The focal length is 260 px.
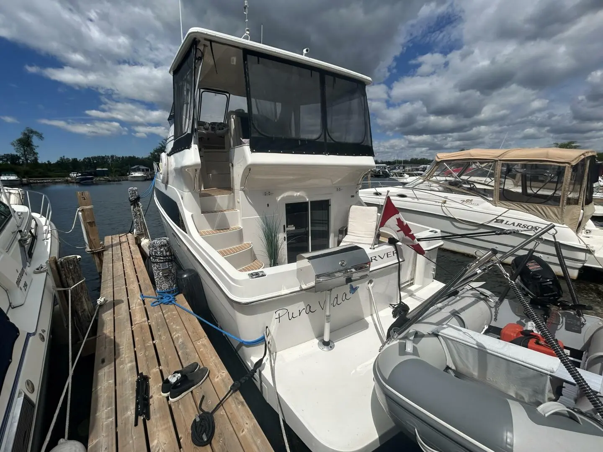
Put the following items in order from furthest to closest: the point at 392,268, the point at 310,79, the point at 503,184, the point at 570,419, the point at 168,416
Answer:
the point at 503,184 > the point at 310,79 > the point at 392,268 > the point at 168,416 > the point at 570,419

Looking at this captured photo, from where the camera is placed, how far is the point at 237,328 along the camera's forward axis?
2.44 m

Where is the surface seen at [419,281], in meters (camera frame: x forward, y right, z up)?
(3.78, 1.73, -0.82)

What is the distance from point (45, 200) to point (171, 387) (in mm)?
29355

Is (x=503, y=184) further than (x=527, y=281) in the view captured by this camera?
Yes

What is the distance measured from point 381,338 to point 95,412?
2.68 meters

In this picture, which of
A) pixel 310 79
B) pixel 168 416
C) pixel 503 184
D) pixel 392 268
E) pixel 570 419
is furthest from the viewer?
pixel 503 184

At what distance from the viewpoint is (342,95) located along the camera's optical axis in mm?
4211

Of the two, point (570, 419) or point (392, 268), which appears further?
point (392, 268)

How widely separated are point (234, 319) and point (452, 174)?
8.70 meters

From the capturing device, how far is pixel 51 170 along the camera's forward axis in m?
67.0

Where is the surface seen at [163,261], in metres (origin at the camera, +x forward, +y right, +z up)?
(3.97, -2.14, -0.55)

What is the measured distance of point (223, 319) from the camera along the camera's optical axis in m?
2.93

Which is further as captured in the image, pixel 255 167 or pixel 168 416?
pixel 255 167

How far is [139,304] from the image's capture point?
3.67 meters

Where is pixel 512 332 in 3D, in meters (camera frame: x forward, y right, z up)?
(2.45, 2.01, -1.02)

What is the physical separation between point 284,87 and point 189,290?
312 cm

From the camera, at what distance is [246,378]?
2.27 m

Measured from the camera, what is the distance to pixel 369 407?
207 centimetres

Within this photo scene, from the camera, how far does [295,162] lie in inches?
140

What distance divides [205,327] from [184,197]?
6.68 feet

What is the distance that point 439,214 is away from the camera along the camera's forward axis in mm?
7918

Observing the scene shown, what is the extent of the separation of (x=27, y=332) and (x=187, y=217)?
195 cm
